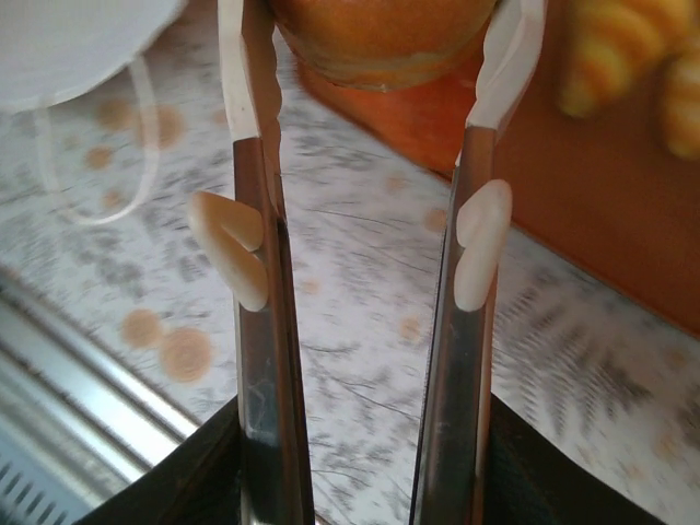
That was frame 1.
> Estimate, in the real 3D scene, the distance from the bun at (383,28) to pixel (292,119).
~9.1 inches.
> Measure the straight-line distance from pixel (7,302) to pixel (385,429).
~11.9 inches.
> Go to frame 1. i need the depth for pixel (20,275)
~13.0 inches.
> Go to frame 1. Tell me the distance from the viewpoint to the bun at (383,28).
~4.3 inches.
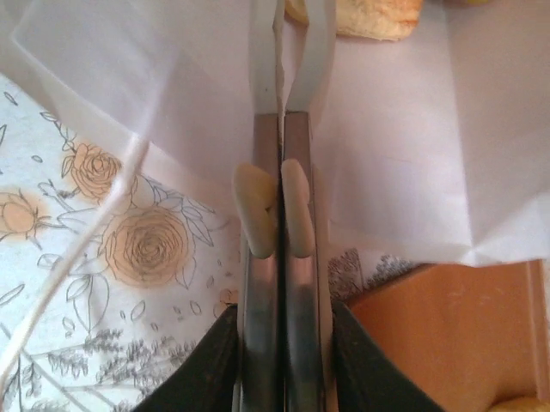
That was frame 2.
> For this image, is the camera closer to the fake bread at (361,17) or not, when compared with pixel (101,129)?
No.
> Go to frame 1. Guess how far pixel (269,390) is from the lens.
~3.0 inches.
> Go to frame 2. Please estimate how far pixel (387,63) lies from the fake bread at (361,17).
~1.5 inches.
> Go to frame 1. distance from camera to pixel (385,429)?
~11.5 inches.
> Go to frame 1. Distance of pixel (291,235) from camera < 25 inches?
Yes.
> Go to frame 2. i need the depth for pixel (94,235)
~5.8 inches.
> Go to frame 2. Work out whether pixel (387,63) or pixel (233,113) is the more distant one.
Pixel (387,63).
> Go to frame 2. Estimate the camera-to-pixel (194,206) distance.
~6.7 inches.
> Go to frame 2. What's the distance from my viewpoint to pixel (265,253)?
~3.3 inches.
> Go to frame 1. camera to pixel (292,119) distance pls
~12.9 inches.
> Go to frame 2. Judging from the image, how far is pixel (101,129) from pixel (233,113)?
~2.5 inches.
